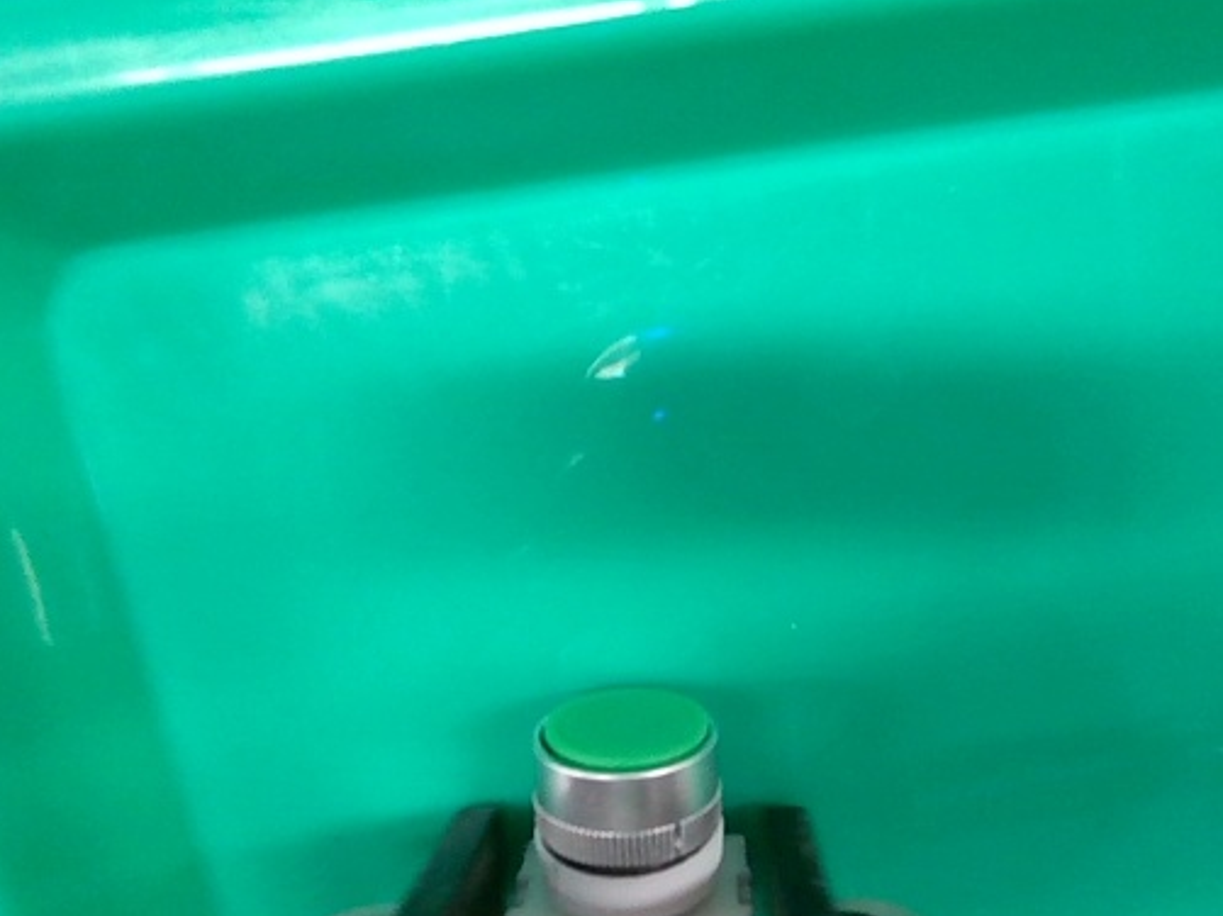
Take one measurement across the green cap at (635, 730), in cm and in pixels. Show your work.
Physical size ≈ 2.5 cm
Edges: (544, 730), (710, 730)
Size in the image = 710 - 544 = 166 px
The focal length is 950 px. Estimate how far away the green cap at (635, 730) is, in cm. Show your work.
Distance = focal length · physical size / size in the image = 950 · 2.5 / 166 = 14.3 cm
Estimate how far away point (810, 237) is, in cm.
13.3
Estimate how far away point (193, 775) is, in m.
0.153
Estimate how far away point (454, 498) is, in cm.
14.2
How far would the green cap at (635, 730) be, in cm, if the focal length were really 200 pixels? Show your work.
Distance = focal length · physical size / size in the image = 200 · 2.5 / 166 = 3.0 cm
